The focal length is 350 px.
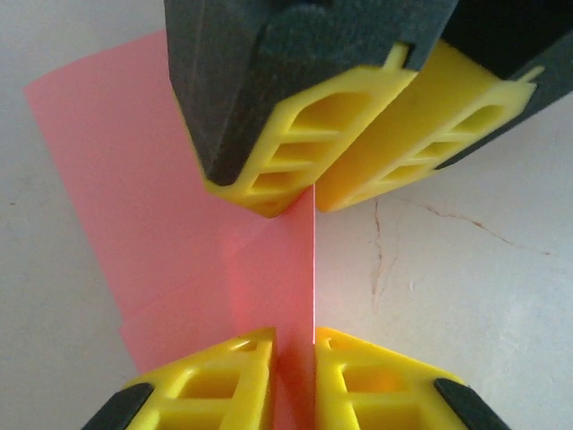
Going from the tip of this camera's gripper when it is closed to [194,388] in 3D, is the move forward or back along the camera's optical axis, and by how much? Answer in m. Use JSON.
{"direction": "back", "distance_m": 0.023}

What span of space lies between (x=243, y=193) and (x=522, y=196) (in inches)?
4.16

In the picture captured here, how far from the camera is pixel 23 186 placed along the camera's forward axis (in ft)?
0.424

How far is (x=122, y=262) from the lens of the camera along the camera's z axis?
11.8 cm

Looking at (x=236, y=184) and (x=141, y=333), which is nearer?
(x=236, y=184)

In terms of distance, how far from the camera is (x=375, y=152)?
8.4cm

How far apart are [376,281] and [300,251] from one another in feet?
0.093

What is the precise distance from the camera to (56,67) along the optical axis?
149mm

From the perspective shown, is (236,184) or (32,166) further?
(32,166)

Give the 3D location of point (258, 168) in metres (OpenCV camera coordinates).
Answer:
(-0.005, -0.008, 0.063)

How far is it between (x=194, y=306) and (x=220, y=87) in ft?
0.271

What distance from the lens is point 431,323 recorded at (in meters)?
0.109

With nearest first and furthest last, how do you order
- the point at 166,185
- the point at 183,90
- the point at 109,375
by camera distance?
the point at 183,90
the point at 109,375
the point at 166,185

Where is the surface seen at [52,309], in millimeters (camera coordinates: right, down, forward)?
(-76, 31, 113)

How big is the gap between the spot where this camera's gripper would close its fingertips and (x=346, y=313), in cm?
2.5

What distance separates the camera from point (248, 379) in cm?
6.5

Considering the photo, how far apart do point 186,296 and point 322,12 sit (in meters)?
0.098

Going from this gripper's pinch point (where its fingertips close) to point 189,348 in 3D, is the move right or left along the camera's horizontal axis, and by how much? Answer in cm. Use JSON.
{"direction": "left", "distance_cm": 3.2}

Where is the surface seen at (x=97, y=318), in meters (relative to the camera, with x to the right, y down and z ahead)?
(-0.061, 0.033, 0.112)

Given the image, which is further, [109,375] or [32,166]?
[32,166]

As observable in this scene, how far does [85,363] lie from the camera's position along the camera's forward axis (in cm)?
10.7

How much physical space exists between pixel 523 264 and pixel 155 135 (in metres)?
0.139

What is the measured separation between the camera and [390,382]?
7.0cm

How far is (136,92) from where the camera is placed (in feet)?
0.469

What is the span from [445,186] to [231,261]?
0.262 feet

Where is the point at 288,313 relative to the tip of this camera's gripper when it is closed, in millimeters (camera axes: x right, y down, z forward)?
(-1, -5, 11)

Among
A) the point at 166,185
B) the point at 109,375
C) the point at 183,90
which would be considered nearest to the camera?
the point at 183,90
